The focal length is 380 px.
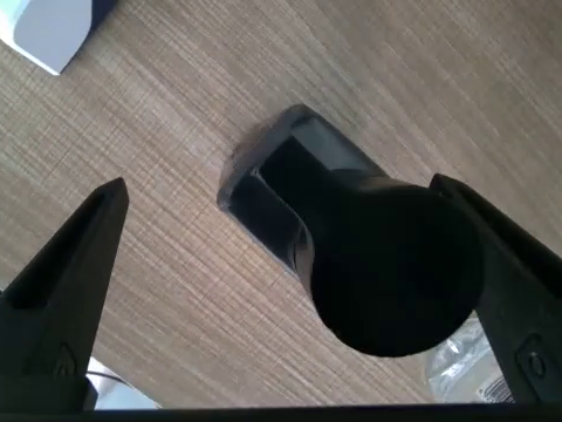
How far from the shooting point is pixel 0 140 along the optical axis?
17.2cm

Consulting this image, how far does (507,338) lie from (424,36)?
0.153 m

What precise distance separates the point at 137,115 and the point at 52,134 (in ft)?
0.140

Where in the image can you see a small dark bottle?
(323, 201)

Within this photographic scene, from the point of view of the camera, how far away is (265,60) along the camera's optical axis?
0.185m

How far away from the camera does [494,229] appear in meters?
0.102

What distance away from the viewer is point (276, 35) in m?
0.185

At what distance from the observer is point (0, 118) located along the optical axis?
6.74 inches

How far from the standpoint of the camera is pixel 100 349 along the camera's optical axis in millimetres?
196

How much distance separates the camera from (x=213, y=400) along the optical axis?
8.22 inches

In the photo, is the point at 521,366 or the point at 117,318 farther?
the point at 117,318

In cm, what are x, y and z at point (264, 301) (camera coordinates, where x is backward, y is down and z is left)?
(-20.4, 4.9, 0.9)

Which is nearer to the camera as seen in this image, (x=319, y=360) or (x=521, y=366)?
(x=521, y=366)

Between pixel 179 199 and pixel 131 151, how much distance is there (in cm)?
3.3

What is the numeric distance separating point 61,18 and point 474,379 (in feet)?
0.856

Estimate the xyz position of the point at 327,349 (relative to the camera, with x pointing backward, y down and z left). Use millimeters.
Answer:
(-213, 77, -25)

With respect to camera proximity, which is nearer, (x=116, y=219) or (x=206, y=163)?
(x=116, y=219)

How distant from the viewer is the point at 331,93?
192 millimetres
